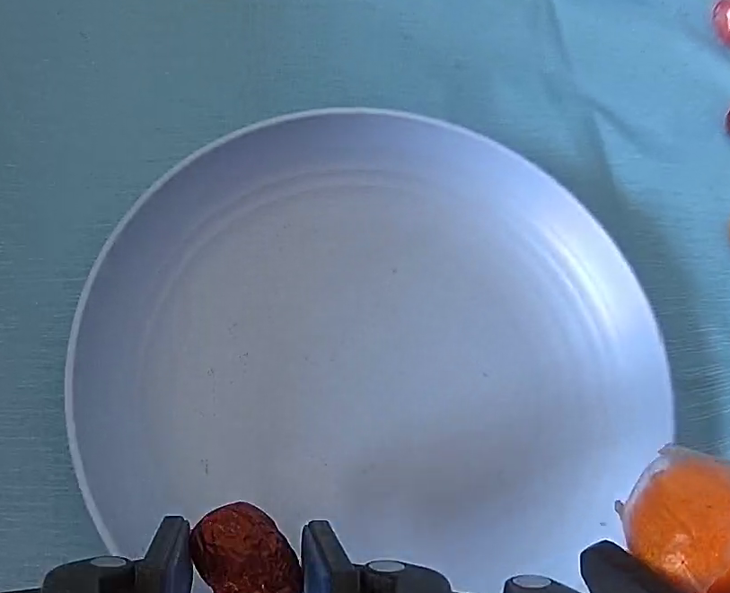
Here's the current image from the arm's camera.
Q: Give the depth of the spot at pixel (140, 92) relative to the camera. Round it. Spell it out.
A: twenty-six centimetres
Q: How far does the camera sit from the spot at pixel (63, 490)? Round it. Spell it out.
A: eighteen centimetres
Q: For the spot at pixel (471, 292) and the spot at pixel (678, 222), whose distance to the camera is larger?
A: the spot at pixel (678, 222)
